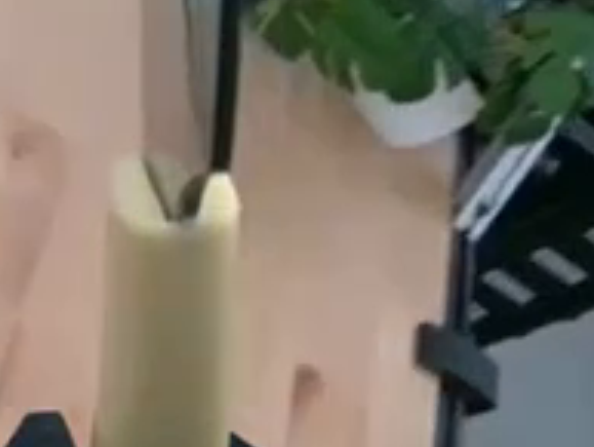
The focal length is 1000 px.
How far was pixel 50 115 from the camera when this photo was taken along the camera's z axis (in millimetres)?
452

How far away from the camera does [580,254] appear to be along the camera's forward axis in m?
0.791

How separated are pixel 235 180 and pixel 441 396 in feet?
0.520

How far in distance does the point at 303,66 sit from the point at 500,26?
0.353ft

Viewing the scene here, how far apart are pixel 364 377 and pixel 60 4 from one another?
0.240 metres

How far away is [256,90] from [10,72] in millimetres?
153

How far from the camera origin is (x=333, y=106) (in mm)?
593

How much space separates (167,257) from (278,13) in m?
0.493

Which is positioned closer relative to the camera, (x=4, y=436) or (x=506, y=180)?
(x=4, y=436)

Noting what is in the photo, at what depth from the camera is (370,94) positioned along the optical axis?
0.569 metres

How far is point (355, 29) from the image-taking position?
0.529 m

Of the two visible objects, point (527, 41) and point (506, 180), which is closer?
point (527, 41)

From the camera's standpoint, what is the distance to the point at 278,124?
556 millimetres

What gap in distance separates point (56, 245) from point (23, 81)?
0.267ft

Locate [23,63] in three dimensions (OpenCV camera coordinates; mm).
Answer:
(-126, -75, 452)

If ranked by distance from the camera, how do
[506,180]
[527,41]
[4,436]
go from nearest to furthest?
[4,436] → [527,41] → [506,180]

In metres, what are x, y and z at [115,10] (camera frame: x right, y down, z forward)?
(-0.093, -0.108, 0.508)

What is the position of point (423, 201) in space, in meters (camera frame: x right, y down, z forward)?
(0.068, -0.012, 0.612)

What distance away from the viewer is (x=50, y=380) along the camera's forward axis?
0.395 metres

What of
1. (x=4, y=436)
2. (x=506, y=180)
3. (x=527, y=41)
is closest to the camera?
(x=4, y=436)

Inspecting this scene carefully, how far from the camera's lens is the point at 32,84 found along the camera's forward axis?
45.1 cm

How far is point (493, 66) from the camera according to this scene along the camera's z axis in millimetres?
545
